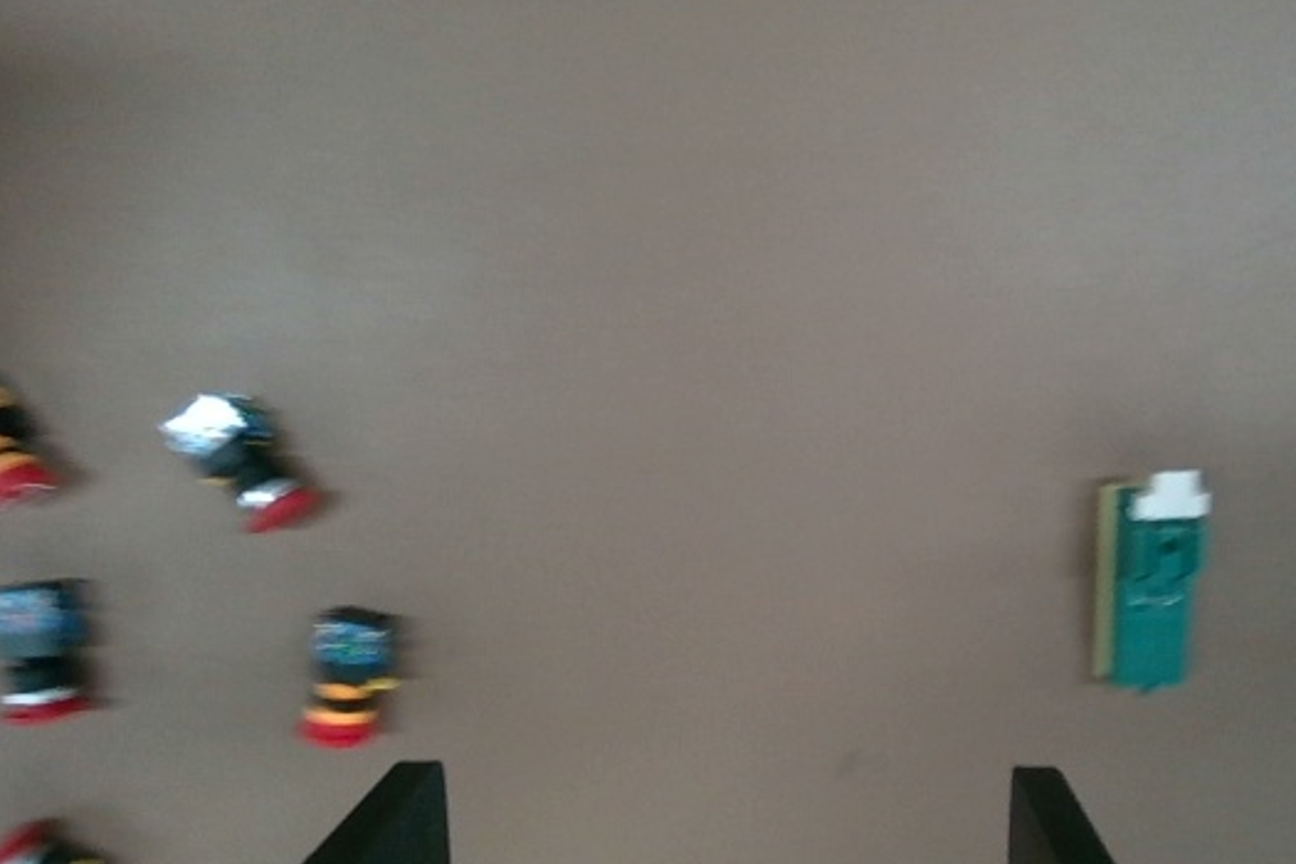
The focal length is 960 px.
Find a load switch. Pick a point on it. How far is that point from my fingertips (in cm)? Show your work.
Where the fingertips would meet: pixel (727, 819), depth ≈ 16.4 cm
Load switch: pixel (1149, 586), depth ≈ 55.9 cm
Ahead = object depth - fingertip depth = 55.9 - 16.4 = 39.5 cm
Right of the fingertips ≈ 22.2 cm
Down from the fingertips ≈ 1.3 cm
Straight-line distance = sqrt(ahead^2 + right^2 + down^2) = sqrt(39.5^2 + 22.2^2 + 1.3^2) = 45.3 cm
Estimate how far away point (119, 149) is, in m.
0.526
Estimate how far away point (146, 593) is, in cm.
55.6
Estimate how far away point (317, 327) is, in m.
0.544
